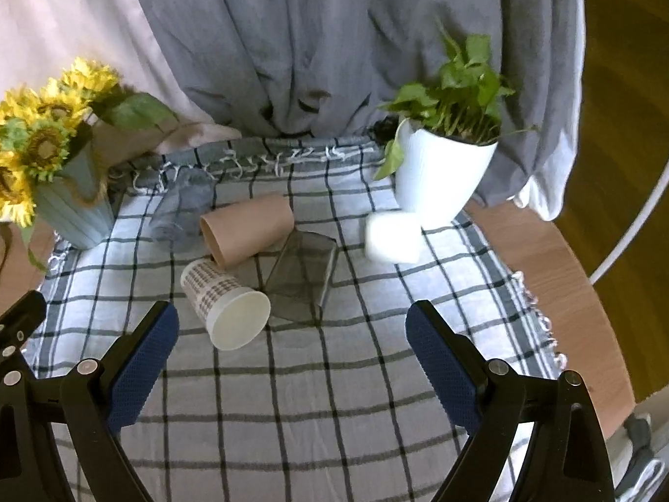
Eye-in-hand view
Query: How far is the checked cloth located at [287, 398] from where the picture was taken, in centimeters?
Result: 26.8 cm
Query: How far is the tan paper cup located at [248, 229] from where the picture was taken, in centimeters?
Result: 36.1 cm
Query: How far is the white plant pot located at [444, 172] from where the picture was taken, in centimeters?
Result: 34.0 cm
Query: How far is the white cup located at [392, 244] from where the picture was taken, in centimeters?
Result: 34.7 cm
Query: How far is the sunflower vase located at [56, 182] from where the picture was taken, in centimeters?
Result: 30.4 cm
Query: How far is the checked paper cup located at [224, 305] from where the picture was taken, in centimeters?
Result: 27.4 cm
